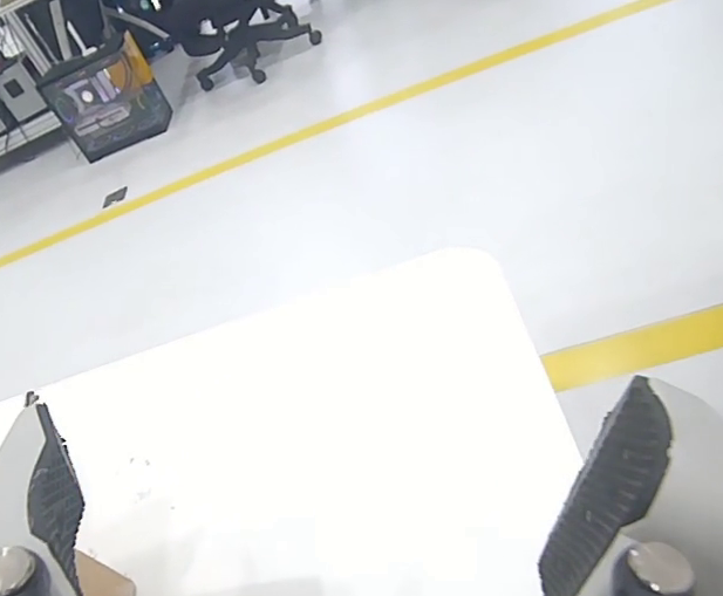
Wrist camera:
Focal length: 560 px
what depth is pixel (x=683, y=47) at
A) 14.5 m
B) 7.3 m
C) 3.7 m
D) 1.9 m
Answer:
D) 1.9 m
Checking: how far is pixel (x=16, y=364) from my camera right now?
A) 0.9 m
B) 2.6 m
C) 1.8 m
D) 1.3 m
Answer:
C) 1.8 m
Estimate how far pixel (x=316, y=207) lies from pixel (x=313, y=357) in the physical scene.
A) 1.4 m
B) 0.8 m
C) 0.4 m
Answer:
A) 1.4 m
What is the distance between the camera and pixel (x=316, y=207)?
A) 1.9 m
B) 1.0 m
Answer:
A) 1.9 m
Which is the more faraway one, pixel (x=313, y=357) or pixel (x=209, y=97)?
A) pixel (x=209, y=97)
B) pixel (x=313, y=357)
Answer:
A) pixel (x=209, y=97)
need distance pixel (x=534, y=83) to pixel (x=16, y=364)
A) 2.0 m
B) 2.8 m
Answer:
A) 2.0 m
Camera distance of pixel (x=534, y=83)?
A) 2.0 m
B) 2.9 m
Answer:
A) 2.0 m
